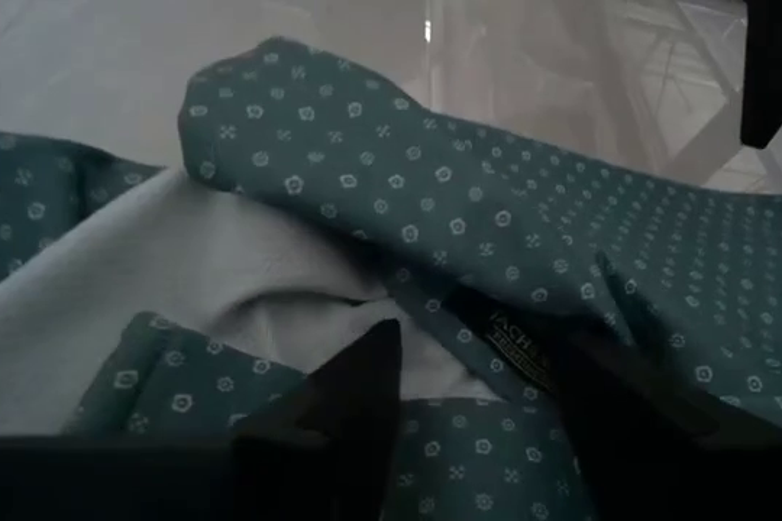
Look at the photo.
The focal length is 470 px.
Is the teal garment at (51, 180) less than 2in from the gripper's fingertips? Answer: nope
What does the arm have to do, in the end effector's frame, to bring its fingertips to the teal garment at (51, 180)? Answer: left by 4.0in, then up by 1.5in, then forward by 0.5in
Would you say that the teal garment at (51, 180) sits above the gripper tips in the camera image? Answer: yep
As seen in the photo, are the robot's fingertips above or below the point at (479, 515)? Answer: above
